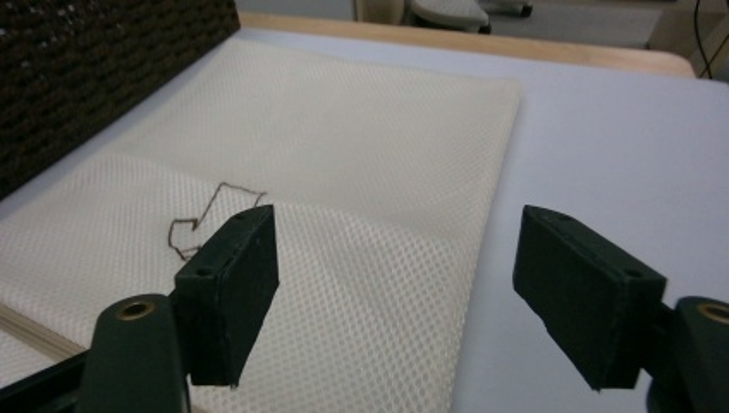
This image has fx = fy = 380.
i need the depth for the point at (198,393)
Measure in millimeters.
~160 mm
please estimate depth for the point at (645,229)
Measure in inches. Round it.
~8 in
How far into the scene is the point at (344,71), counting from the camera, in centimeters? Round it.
~34 cm
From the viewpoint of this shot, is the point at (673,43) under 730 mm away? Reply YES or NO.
NO
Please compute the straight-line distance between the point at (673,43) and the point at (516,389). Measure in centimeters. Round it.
~165 cm
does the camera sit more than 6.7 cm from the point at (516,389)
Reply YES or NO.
YES
